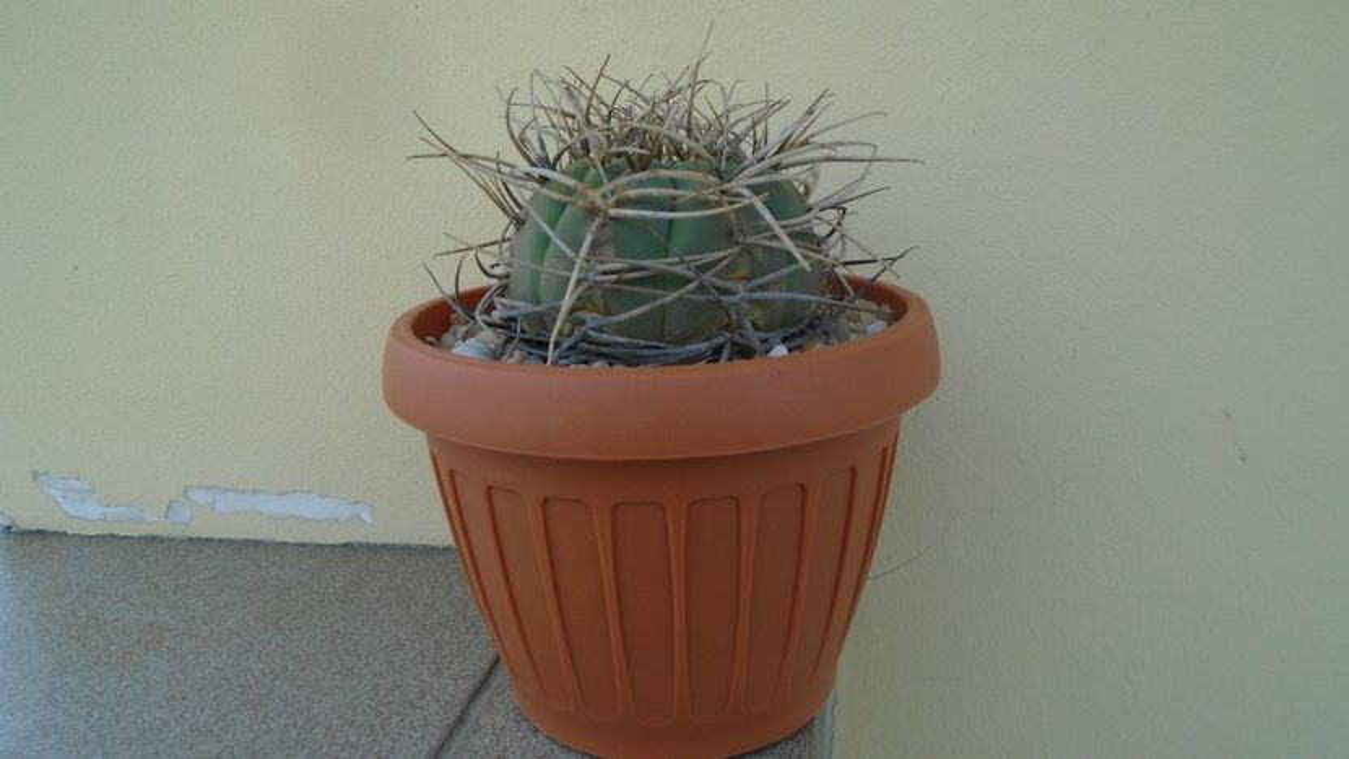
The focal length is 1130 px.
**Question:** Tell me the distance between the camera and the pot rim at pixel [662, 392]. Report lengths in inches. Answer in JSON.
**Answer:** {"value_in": 15.2}

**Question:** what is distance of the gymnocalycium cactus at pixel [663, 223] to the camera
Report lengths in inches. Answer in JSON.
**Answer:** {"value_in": 16.4}

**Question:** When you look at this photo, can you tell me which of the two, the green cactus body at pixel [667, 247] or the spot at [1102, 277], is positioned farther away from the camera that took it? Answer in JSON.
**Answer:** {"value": "spot at [1102, 277]"}

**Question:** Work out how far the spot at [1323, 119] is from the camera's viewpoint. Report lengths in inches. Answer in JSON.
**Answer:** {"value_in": 21.1}

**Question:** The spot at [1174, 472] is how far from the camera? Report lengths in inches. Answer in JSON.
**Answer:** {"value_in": 23.4}

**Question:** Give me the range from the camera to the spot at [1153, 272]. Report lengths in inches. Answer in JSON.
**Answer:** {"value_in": 22.5}

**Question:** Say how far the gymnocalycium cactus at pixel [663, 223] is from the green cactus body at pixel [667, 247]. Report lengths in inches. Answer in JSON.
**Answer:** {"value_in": 0.4}

